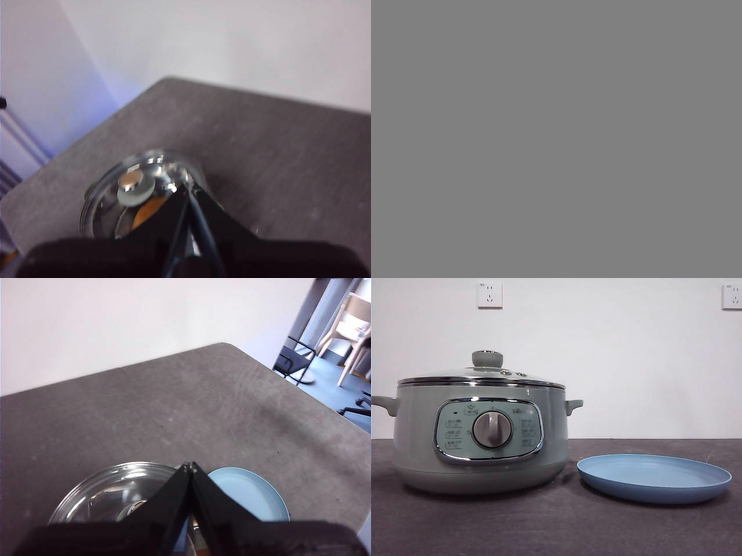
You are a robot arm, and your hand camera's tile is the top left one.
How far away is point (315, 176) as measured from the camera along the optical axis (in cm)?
56.9

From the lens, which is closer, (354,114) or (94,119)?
(354,114)

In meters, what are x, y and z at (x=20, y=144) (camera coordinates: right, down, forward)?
(-0.921, 0.034, 1.422)

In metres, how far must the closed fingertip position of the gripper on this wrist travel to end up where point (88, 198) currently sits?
0.435

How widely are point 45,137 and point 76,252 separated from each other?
5.403 ft

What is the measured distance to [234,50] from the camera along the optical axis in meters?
0.814

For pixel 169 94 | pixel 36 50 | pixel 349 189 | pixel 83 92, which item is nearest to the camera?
pixel 349 189

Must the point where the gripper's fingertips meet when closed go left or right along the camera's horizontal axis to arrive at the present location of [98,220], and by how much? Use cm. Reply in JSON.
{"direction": "left", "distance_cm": 17.4}

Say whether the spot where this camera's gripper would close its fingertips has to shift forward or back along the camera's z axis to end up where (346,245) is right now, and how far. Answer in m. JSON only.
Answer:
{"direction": "forward", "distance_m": 0.320}

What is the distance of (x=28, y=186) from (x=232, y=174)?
24.90 inches

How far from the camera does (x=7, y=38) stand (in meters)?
1.204

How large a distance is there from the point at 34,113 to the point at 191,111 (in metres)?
0.994

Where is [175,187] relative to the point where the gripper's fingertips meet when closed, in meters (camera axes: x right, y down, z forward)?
(-0.031, 0.082, 0.435)

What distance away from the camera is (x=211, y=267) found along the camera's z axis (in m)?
0.079

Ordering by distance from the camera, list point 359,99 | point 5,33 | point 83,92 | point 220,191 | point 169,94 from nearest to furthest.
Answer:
point 220,191
point 359,99
point 169,94
point 5,33
point 83,92

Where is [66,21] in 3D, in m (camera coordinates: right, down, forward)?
(-0.633, -0.600, 1.344)

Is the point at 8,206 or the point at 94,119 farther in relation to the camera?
the point at 94,119

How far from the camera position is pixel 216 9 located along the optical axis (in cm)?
75.7

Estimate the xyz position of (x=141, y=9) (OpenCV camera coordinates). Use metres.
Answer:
(-0.181, -0.475, 0.972)

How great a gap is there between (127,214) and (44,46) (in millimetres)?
1153

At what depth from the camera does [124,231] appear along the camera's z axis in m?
0.539

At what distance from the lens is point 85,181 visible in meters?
0.762

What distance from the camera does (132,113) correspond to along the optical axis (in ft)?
3.194

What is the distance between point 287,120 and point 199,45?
39.9cm

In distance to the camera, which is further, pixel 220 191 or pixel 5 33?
pixel 5 33

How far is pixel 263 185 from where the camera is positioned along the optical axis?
1.930ft

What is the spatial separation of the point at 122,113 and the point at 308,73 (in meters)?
0.646
